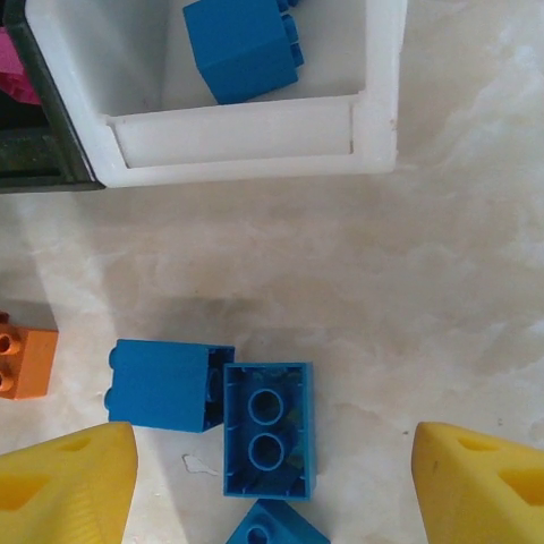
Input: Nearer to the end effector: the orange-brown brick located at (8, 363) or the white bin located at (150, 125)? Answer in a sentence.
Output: The white bin — that one's closer.
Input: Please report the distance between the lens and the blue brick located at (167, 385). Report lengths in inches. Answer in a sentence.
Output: I'd estimate 6.5 inches.
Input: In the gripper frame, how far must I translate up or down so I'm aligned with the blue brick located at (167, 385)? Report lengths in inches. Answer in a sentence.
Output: You'd move 1.4 inches down.
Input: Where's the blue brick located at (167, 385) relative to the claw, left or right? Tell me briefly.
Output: Left, that's it.
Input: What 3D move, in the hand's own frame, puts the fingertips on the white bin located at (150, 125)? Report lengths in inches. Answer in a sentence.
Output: You'd move 1.8 inches left, 2.0 inches up and 4.3 inches forward.
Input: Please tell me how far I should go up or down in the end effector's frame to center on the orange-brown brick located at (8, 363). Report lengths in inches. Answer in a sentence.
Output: Shift 1.8 inches down.
